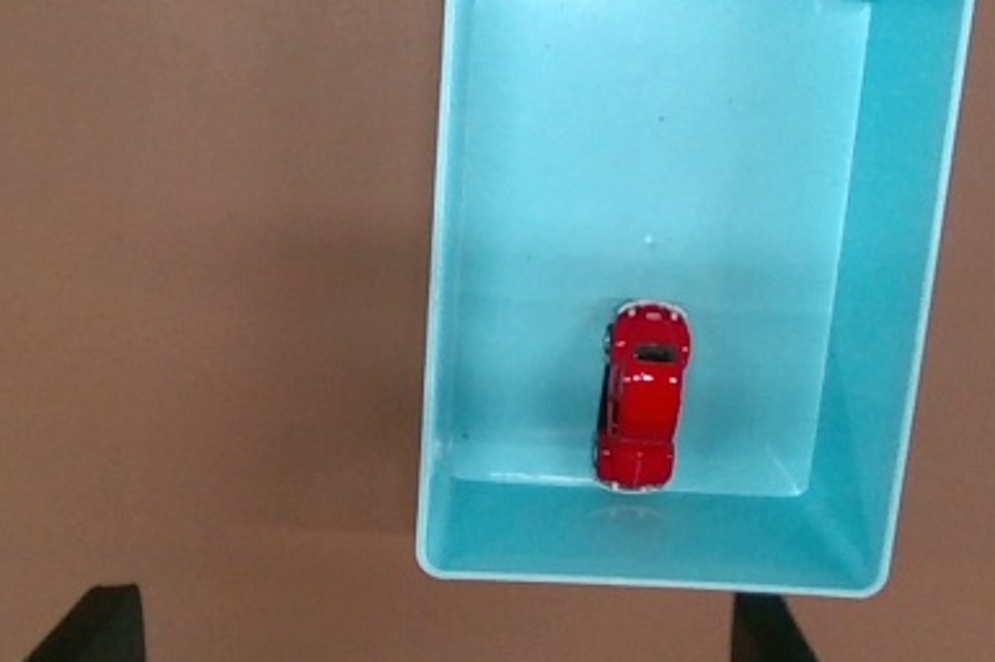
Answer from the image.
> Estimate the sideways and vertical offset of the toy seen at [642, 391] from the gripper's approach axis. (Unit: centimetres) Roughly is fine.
right 8, down 6
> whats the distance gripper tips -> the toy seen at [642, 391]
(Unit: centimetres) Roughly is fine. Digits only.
38
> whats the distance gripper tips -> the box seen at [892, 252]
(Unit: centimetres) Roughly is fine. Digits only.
41
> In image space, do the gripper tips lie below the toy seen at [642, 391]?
yes
